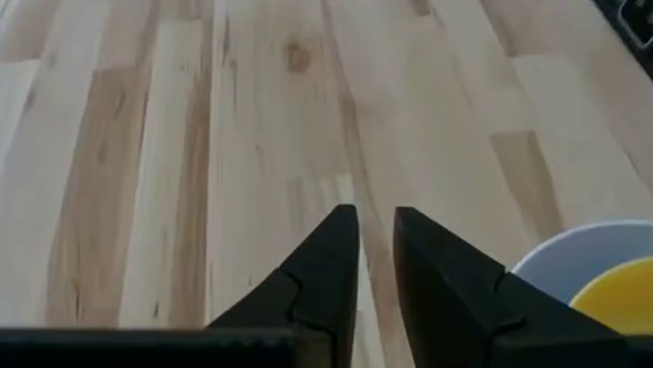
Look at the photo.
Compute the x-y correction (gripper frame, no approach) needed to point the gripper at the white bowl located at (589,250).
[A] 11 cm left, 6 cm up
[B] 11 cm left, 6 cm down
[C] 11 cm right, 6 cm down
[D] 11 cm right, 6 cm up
C
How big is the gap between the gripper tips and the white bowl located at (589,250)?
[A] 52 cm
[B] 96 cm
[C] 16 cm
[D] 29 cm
C
